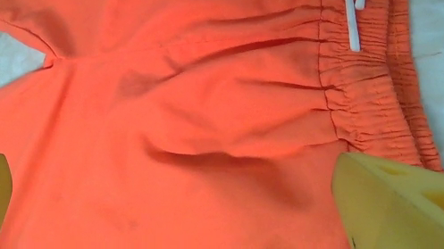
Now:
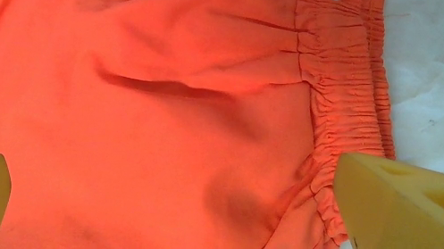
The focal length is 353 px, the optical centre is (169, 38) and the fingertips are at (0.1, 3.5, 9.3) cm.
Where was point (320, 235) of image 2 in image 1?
out of view
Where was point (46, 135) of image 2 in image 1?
[110, 216]
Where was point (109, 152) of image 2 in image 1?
[167, 230]
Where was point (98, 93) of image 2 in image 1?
[151, 172]
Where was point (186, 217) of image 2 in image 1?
out of view
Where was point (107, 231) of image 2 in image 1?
out of view
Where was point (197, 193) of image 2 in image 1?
out of view
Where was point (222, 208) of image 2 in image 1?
out of view
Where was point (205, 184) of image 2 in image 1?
out of view
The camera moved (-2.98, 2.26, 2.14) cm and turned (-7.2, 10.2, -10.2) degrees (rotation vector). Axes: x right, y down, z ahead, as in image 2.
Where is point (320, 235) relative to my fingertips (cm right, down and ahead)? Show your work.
Same point in image 1: out of view, so can't triangulate
Depth by eye: about 20.1 cm
Right of the camera: about 8.7 cm
Down from the camera: about 11.4 cm
From the fingertips = (right, down, depth) - fingertips = (8.7, 11.4, 20.1) - (0.1, 3.5, 9.3) = (8.6, 7.9, 10.8) cm
If I closed now, would that point be between the fingertips? no
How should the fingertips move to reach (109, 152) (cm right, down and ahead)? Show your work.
Same point in image 1: (167, 230)
Lens distortion: small
Without the rotation = (167, 230) rotated by (7.2, -10.2, 10.2) degrees = (76, 171)
Parallax in x = 76 - 109 = -33 px
Pixels from centre = 76 - 169 = -93 px
Depth = (focal length * move right - pixels from centre * move ahead) / parallax = (353 * (-2.98) - (-93) * 2.14) / (-33) = (-1051.94 - (-199.02)) / (-33) = -852.92 / (-33) = 25.8 cm
Right of the camera = (x - centre x) * depth / focal length = (109 - 169) * 25.8 / 353 = -4.4 cm
Down from the camera = (y - centre y) * depth / focal length = (152 - 38) * 25.8 / 353 = 8.3 cm
From the fingertips = (right, down, depth) - fingertips = (-4.4, 8.3, 25.8) - (0.1, 3.5, 9.3) = (-4.5, 4.8, 16.5) cm
If I closed now, would that point be between the fingertips? no
